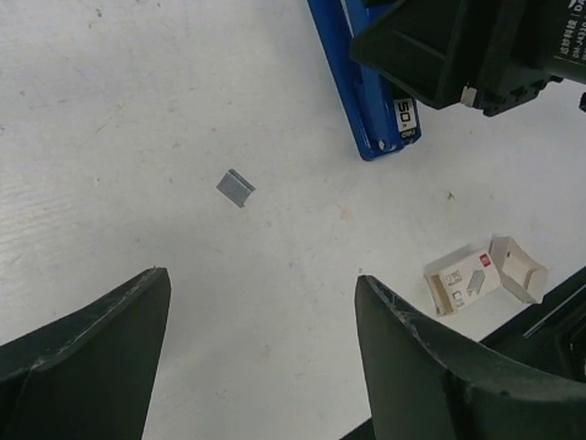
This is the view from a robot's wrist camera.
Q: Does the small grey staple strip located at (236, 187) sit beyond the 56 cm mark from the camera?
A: Nope
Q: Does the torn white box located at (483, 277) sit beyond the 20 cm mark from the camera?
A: Yep
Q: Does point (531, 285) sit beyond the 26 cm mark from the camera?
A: Yep
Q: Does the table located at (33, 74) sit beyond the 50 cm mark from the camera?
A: Nope
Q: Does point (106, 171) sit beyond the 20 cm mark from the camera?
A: Yep
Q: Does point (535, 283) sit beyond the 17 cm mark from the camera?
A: Yep
